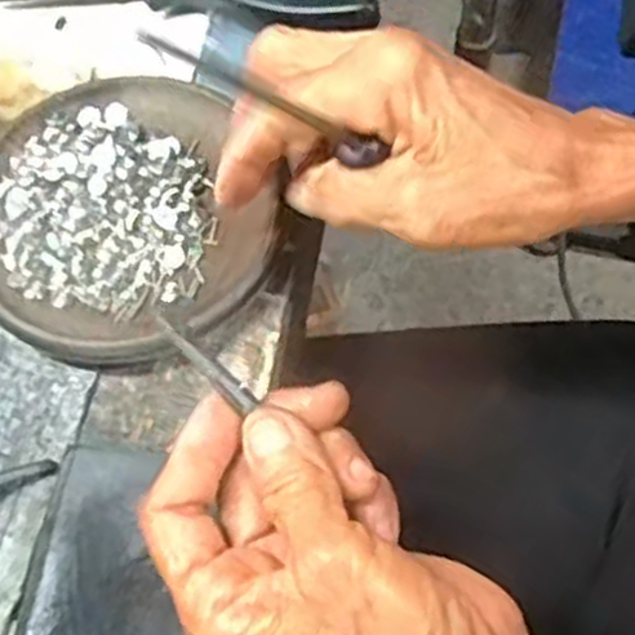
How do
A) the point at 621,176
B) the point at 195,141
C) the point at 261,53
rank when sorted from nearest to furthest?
the point at 621,176
the point at 261,53
the point at 195,141

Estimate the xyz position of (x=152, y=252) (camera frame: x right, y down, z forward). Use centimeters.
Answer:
(-5.8, -2.2, 33.8)

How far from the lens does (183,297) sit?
0.327m

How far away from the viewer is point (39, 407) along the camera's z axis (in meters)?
0.322

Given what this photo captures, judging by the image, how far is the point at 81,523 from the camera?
0.959 feet

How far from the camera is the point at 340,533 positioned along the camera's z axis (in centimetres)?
22.6

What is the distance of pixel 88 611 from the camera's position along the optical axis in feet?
0.913

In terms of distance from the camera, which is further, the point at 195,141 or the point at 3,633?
the point at 195,141

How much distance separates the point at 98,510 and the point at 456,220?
0.473ft

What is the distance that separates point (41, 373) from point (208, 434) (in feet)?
0.309

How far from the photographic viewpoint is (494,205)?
0.885ft

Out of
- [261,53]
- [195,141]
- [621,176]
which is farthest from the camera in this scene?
[195,141]

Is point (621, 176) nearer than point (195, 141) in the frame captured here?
Yes

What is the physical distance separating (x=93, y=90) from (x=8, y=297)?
3.53 inches

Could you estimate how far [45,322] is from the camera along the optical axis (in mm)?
323

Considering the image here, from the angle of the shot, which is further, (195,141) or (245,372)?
(195,141)

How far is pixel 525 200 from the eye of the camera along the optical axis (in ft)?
0.886

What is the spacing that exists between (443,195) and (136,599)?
0.504 ft

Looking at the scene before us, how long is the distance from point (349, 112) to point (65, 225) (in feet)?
0.403

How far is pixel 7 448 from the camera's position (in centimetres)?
31.8

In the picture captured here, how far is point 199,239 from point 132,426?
72 millimetres

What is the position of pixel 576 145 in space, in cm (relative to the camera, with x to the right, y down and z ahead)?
(7.8, -5.1, 27.6)

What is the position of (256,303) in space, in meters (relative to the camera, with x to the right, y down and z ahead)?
(-0.021, -0.004, 0.333)
